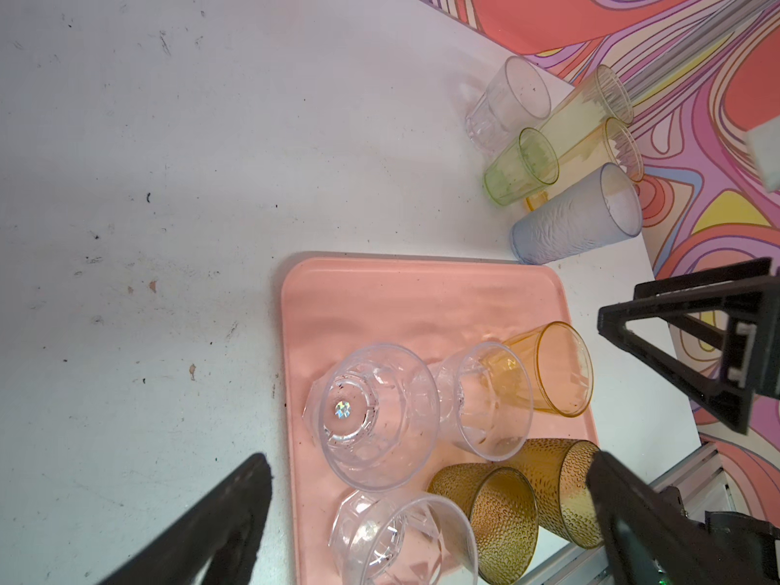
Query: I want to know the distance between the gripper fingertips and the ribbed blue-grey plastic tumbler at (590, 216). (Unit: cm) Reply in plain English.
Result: From the end effector fingertips to the ribbed blue-grey plastic tumbler at (590, 216) it is 33.7cm.
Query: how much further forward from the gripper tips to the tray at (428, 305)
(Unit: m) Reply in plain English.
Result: The approach-axis offset between the TCP and the tray at (428, 305) is 0.243m.
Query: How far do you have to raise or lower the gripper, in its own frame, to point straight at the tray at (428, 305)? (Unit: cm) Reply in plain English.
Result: The TCP, moving up or down in gripper coordinates to center on the tray at (428, 305), needs to go 8.8cm down.
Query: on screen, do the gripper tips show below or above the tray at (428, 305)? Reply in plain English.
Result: The gripper tips appear below the tray at (428, 305) in the photo.
